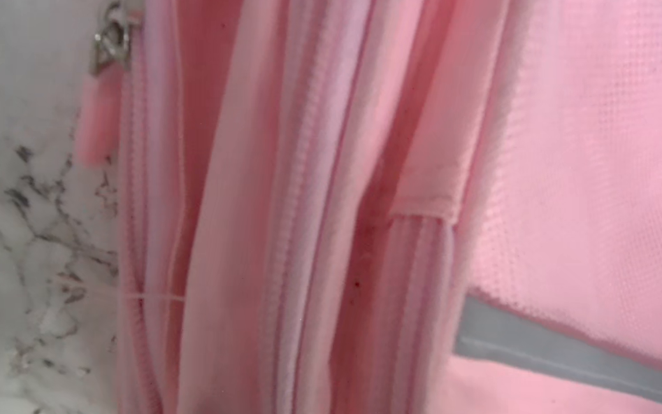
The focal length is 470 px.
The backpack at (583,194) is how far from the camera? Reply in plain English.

It's 112 millimetres away.

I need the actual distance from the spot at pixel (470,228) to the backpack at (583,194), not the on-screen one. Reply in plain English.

Approximately 45 millimetres.

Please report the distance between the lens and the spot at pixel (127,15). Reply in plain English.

113 millimetres, roughly.

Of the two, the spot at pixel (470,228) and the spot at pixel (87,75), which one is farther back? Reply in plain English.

The spot at pixel (87,75) is more distant.

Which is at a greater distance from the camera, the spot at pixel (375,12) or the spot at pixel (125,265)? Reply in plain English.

The spot at pixel (125,265) is further away.

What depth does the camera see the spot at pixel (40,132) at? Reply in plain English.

Roughly 107 millimetres.

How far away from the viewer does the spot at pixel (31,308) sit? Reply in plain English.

106 millimetres, roughly.

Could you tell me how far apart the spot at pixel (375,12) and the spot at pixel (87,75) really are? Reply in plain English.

Best guess: 77 millimetres.

